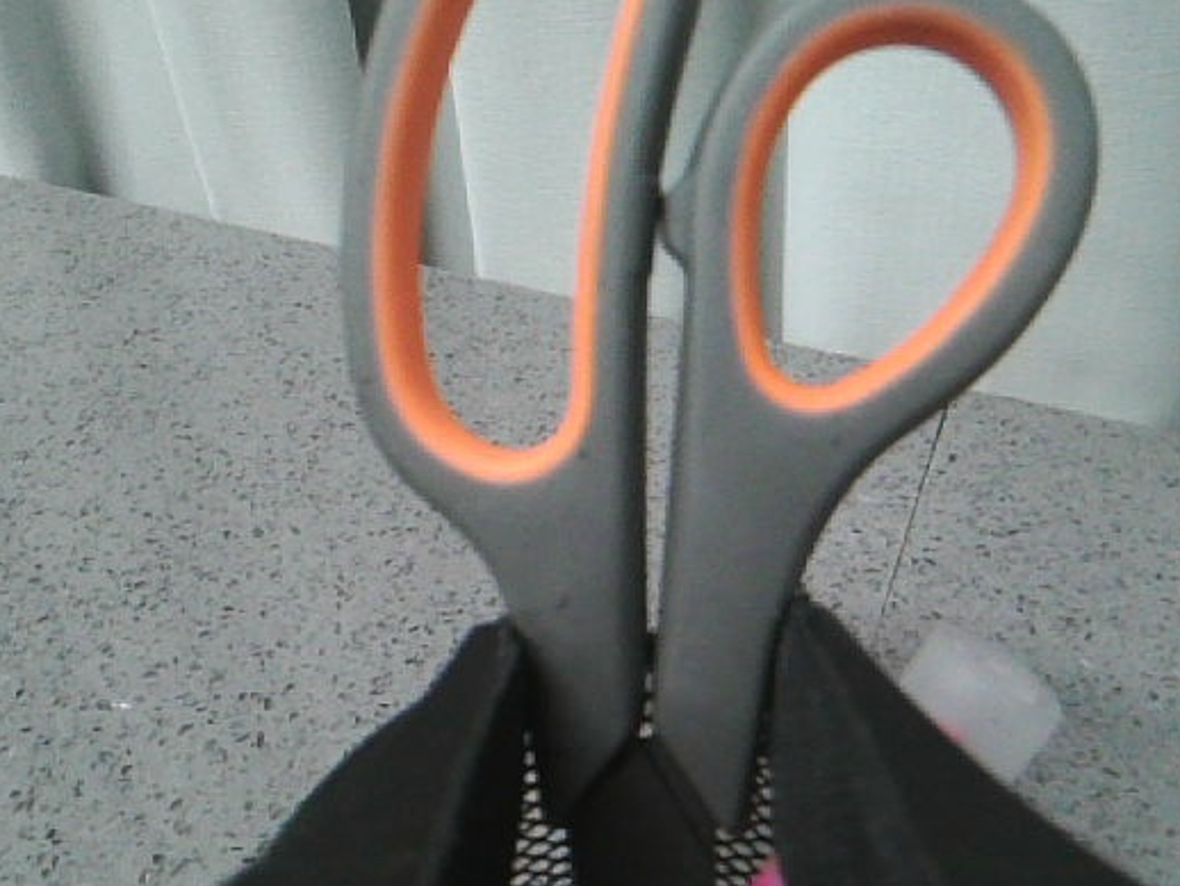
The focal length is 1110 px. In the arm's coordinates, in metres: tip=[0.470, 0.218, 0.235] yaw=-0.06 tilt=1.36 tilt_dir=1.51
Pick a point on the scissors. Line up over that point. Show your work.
Scissors: at (771, 447)
Going straight down, the gripper lands at: (662, 698)
Offset right in the picture ≈ 0.011 m
Offset up in the picture ≈ 0.000 m
Picture right, in the arm's axes = (cos(yaw), sin(yaw)) = (cos(-0.06), sin(-0.06)) = (0.998, -0.060)
Picture up, in the arm's axes = (-sin(yaw), cos(yaw)) = (0.060, 0.998)
Move = offset right * picture right + offset up * picture up = 0.011 * (0.998, -0.060) + 0.000 * (0.060, 0.998) = (0.011, -0.001) m
Target = tip + move = (0.470, 0.218) + (0.011, -0.001) = (0.481, 0.217) m
Length of the move = sqrt(0.011^2 + (-0.001)^2) = 0.011 m
Lined up already (within 0.02 m)? 0.011 < 0.02, so yes
